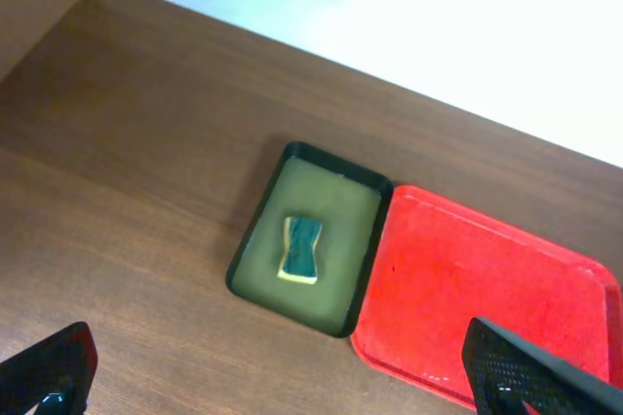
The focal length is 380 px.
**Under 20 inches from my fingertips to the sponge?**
yes

